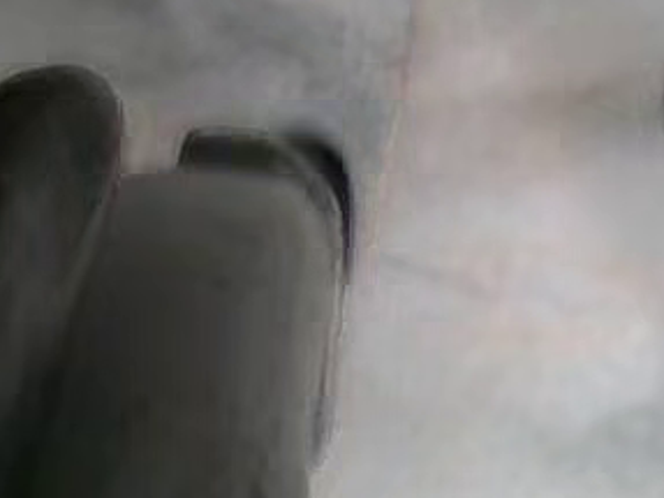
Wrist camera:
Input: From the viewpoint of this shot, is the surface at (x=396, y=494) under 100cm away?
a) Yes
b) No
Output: a
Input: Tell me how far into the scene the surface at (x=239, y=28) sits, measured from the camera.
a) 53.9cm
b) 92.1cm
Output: a
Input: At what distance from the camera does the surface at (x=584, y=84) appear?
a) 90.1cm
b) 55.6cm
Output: b
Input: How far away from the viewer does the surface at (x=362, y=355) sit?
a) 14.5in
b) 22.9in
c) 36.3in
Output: b
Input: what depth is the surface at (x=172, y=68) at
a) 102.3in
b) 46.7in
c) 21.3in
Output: c
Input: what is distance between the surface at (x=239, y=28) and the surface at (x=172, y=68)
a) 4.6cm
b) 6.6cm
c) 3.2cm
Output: a
